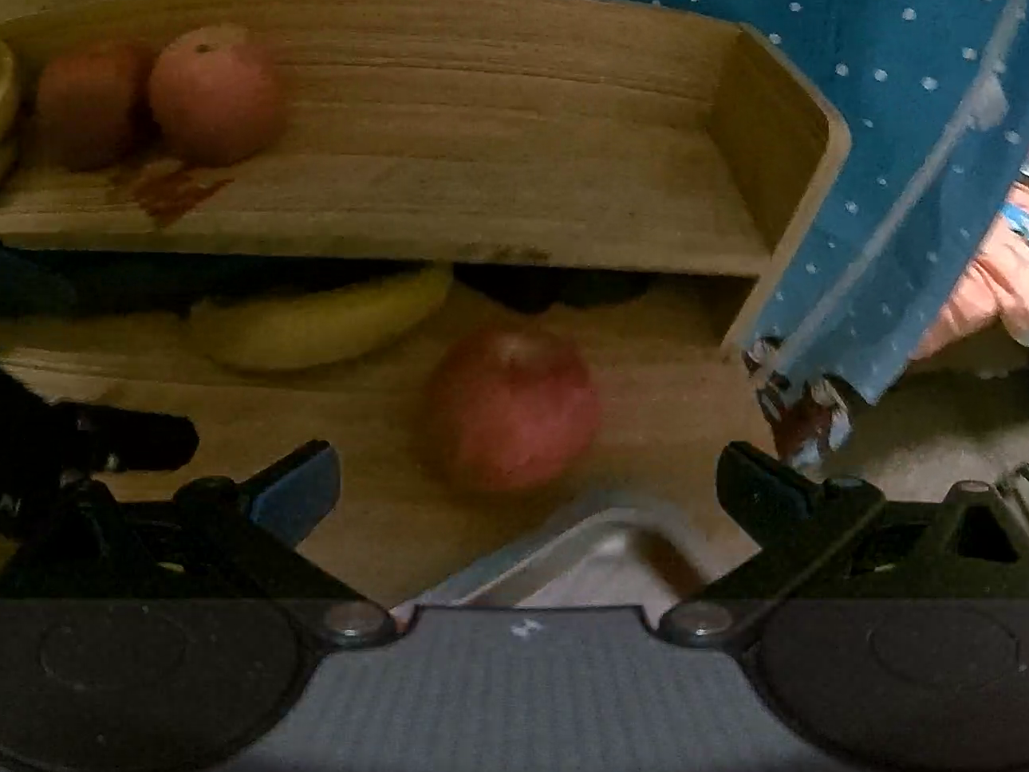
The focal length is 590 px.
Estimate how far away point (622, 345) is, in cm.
29.1
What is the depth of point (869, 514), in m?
0.073
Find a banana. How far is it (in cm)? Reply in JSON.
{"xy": [267, 335], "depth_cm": 23.5}
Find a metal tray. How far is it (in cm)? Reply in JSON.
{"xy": [613, 547], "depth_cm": 21.4}
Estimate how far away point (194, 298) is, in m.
0.250
